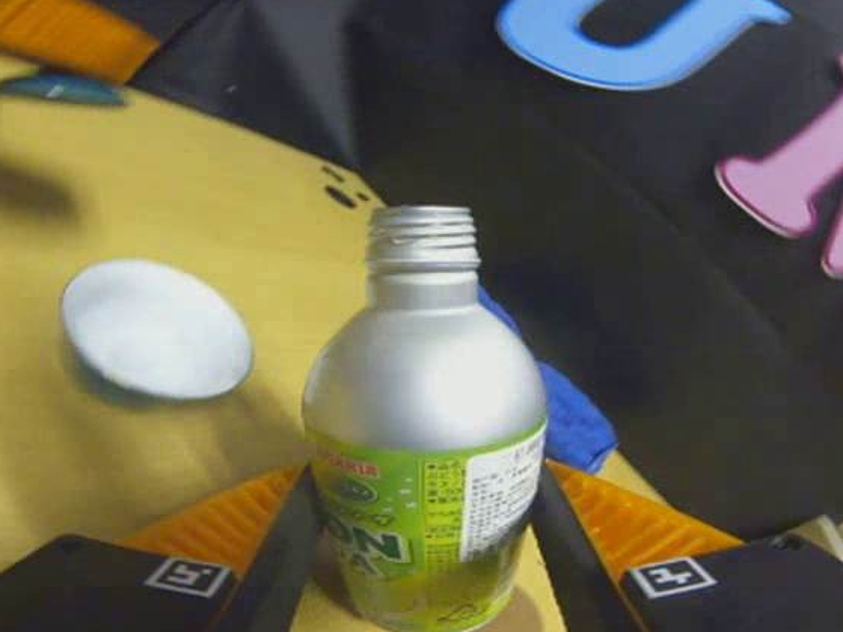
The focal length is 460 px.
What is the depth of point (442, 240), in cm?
10.8
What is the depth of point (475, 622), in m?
0.123
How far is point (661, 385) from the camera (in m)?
0.460
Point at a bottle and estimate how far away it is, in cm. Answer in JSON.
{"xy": [421, 388], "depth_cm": 10.1}
